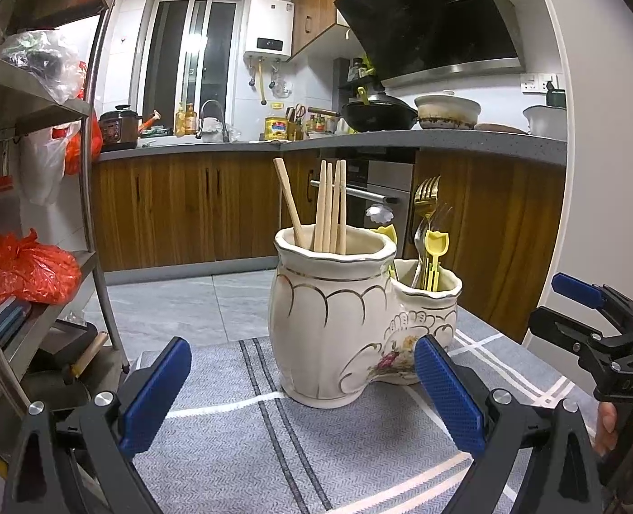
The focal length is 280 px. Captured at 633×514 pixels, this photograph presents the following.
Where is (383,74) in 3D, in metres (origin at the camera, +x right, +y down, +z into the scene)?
(0.400, -1.057, 1.330)

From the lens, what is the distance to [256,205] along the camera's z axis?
1604mm

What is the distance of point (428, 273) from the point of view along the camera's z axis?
0.851 feet

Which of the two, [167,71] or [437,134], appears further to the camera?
[167,71]

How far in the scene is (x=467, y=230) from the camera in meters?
0.542

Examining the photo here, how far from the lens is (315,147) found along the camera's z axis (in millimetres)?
1120

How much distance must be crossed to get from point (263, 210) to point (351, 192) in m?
0.880

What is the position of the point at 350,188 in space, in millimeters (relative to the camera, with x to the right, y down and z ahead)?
(121, -240, 948)

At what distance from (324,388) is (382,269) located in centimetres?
9.7

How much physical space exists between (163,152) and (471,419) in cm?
160.0

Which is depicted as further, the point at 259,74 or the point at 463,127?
the point at 259,74

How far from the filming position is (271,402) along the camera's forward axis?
20.6cm

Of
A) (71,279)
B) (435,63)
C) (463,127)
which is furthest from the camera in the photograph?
(435,63)

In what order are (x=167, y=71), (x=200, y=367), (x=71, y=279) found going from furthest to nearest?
(x=167, y=71) → (x=71, y=279) → (x=200, y=367)

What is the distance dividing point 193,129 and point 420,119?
1614 mm

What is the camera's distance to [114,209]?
1233 mm

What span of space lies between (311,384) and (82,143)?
823mm

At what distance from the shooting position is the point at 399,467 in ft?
0.489

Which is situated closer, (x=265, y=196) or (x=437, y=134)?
(x=437, y=134)

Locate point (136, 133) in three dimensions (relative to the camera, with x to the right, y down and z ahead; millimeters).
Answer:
(-1082, -771, 1318)

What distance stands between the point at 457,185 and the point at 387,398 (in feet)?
1.649

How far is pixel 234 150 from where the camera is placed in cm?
144.0

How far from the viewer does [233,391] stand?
21.1cm
